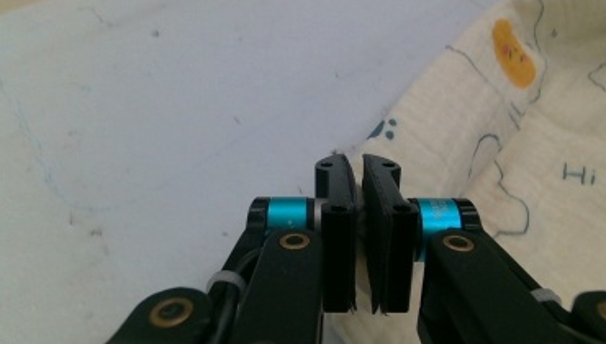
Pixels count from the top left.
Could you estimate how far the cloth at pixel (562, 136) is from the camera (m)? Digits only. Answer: 0.17
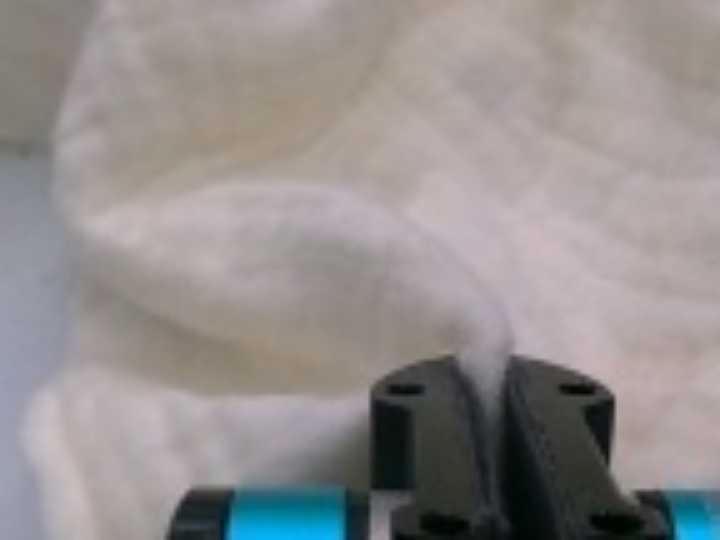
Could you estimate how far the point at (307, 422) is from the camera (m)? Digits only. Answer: 0.12
